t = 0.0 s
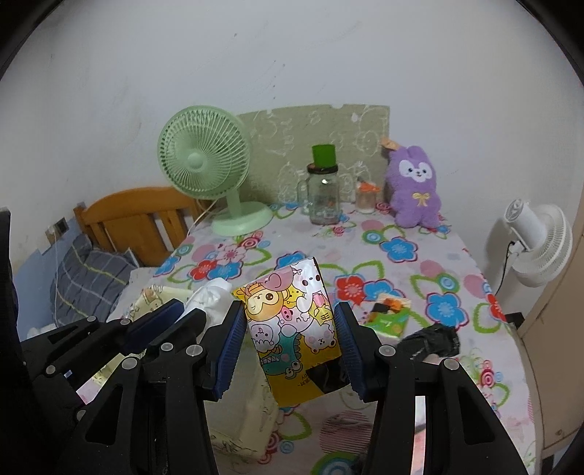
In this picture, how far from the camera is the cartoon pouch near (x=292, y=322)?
0.109 m.
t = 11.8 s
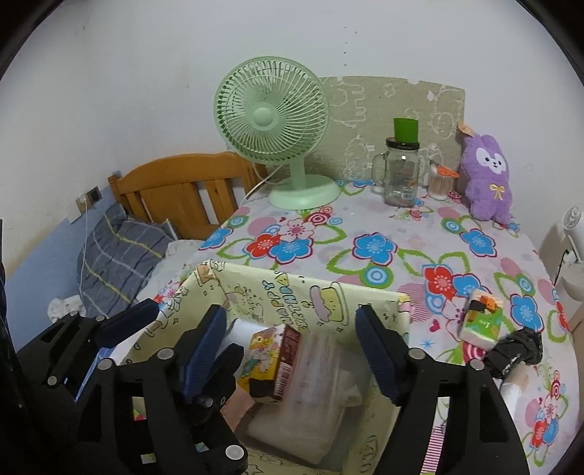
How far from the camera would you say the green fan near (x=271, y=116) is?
0.321 m.
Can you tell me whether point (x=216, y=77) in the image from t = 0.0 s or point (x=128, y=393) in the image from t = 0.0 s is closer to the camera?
Point (x=128, y=393) in the image from t = 0.0 s.
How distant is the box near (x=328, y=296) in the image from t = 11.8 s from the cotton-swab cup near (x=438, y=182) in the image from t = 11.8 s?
0.432 m.
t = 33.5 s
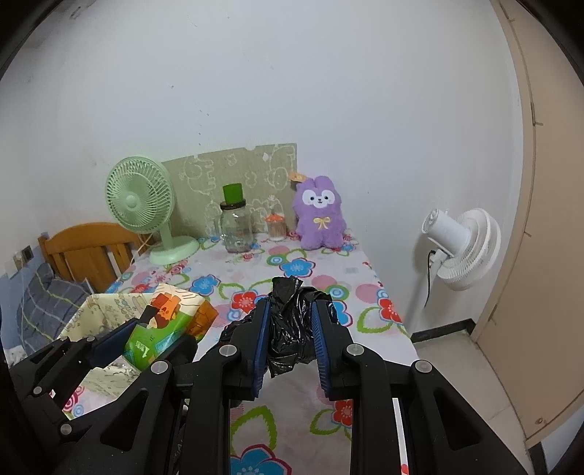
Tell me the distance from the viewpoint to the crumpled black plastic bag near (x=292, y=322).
0.122 m.
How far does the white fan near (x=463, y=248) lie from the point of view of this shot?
0.535 m.
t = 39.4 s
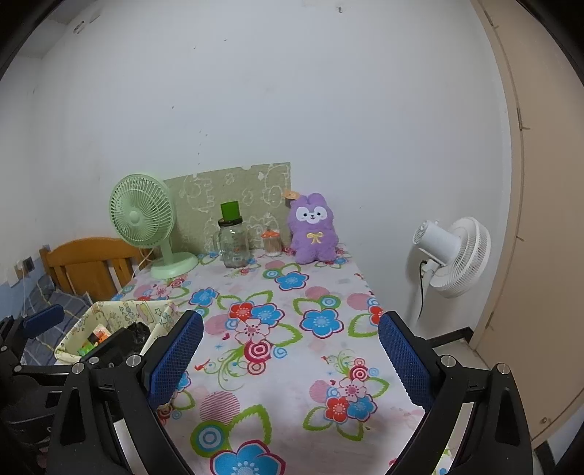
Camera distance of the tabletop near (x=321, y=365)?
0.300 m.
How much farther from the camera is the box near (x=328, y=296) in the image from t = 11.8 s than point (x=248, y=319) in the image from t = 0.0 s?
0.066 m.
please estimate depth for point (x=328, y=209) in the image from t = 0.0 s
0.493 m.
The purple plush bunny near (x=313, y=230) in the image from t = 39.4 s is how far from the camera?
0.616 m.
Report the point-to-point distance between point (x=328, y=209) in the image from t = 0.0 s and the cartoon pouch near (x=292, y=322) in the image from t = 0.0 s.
0.414 m.
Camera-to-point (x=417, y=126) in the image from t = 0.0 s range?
0.458 m.
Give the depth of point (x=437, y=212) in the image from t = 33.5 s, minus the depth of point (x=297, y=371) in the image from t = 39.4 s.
0.266 m.
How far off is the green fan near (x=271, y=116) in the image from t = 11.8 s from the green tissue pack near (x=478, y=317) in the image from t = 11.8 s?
0.407 m.
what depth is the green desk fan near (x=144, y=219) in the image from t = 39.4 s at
0.488 m.
